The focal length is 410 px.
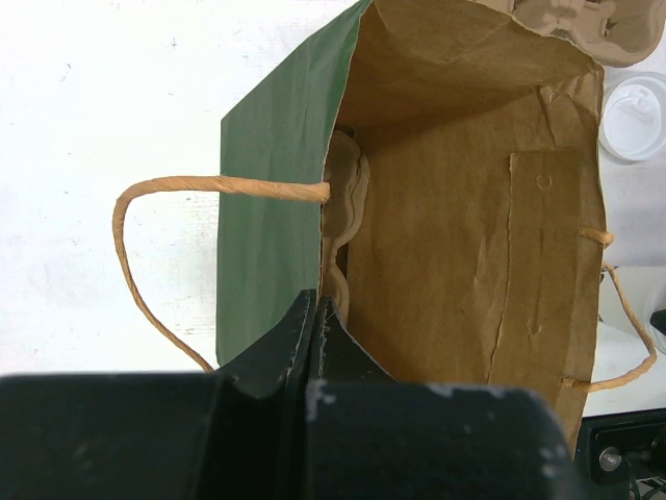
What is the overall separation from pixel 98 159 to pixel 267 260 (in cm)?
28.1

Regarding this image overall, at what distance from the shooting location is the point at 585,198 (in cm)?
18.0

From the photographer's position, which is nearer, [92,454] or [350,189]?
[92,454]

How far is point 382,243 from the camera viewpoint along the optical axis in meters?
0.331

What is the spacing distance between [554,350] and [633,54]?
1.207ft

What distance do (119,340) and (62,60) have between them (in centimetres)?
26.5

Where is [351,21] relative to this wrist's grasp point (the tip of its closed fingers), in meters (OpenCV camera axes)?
(0.012, -0.100, -0.006)

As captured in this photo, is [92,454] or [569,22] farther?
[569,22]

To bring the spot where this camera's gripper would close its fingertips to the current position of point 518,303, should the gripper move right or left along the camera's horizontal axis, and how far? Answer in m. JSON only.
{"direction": "right", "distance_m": 0.103}

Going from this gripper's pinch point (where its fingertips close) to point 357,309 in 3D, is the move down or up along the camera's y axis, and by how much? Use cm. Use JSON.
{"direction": "down", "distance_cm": 3.2}

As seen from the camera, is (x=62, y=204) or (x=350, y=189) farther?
(x=62, y=204)

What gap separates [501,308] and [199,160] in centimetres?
30.5

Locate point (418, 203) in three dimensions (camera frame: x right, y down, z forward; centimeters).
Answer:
(6.2, -3.6, 28.8)

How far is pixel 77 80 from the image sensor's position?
374 millimetres

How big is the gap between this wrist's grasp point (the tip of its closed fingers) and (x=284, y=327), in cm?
4.3

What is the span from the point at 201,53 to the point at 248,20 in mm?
56

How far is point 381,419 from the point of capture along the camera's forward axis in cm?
3.2

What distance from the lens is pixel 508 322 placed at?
0.718ft

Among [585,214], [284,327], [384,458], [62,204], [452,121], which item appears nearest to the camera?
[384,458]

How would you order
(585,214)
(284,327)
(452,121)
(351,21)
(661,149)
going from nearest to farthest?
(284,327) → (351,21) → (585,214) → (452,121) → (661,149)

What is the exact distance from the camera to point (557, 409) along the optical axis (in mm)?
191

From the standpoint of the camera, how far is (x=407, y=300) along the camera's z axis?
300 mm

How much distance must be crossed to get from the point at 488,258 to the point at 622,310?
35.8cm

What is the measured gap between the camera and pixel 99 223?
38.7 centimetres

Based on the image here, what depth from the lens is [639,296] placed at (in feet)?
1.485

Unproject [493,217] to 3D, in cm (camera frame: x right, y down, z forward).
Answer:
(9.0, -2.1, 22.7)

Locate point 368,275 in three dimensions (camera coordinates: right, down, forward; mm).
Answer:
(32, 18, 348)
